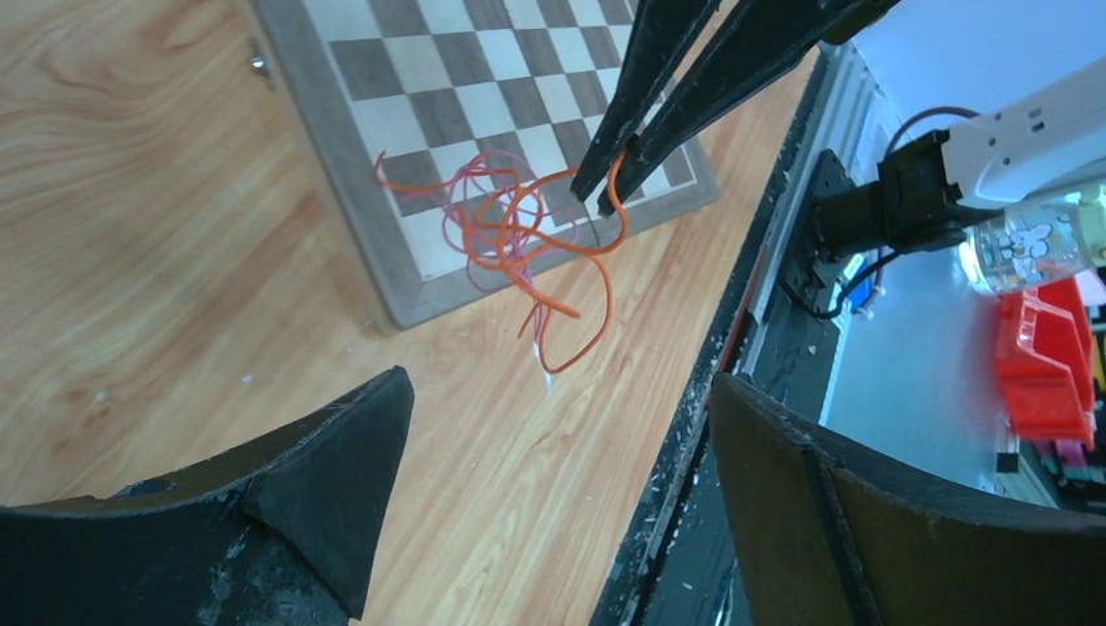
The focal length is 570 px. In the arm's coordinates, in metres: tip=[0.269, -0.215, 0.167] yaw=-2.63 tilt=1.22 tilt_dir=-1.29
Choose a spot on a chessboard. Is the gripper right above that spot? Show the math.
Chessboard: pixel (428, 81)
Going straight down, the gripper lands at: (378, 421)
Offset right in the image ≈ 0.000 m
Offset up in the image ≈ 0.178 m
Image right, in the arm's axes = (cos(yaw), sin(yaw)) = (cos(-2.63), sin(-2.63)) = (-0.872, -0.490)
Image up, in the arm's axes = (-sin(yaw), cos(yaw)) = (0.490, -0.872)
Move = offset right · image right + offset up · image up = 0.000 · (-0.872, -0.490) + 0.178 · (0.490, -0.872) = (0.087, -0.155) m
Target = tip + move = (0.269, -0.215) + (0.087, -0.155) = (0.356, -0.370) m
Length of the move = √(0.087² + (-0.155)²) = 0.178 m
Lined up (within 0.02 m)? 0.178 ≥ 0.02, so no
